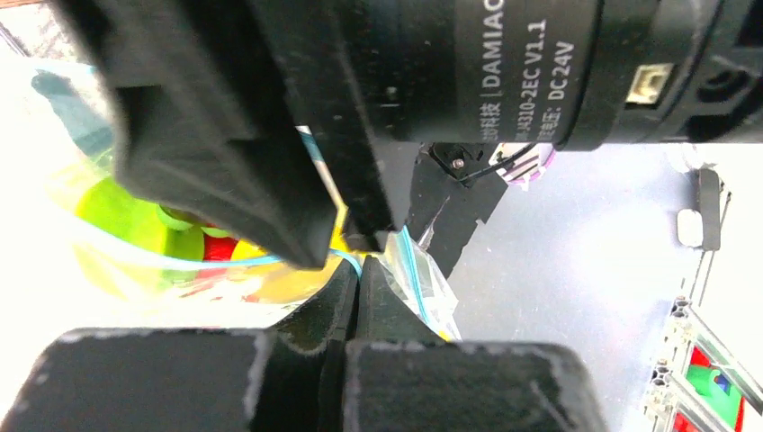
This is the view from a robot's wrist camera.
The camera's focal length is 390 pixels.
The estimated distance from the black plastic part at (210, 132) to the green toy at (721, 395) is 0.88 meters.
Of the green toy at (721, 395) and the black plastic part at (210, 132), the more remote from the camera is the green toy.
